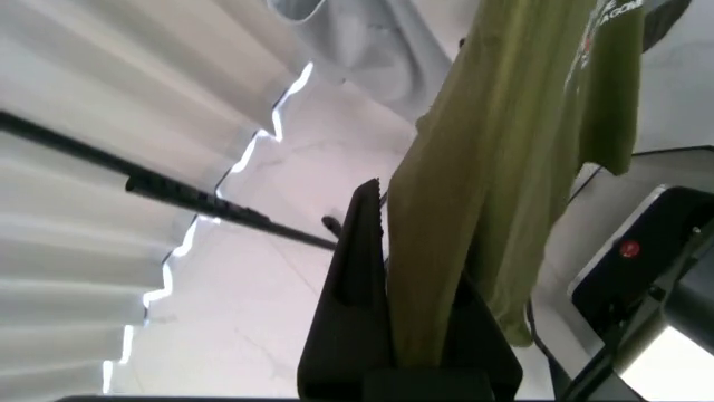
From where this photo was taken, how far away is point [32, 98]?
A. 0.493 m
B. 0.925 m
B
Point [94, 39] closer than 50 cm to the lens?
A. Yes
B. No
B
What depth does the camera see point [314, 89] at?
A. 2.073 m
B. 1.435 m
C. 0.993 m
B
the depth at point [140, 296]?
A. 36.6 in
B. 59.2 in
B
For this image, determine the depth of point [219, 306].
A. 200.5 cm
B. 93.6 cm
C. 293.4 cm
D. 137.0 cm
D
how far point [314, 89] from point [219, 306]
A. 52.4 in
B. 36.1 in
B
